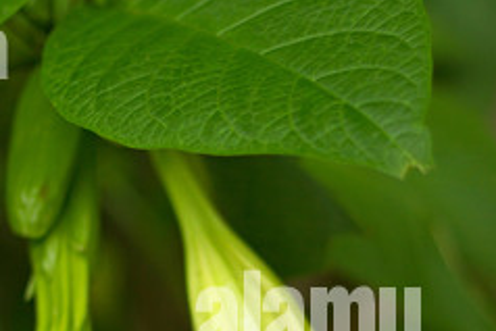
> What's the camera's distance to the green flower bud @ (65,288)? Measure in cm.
70.0
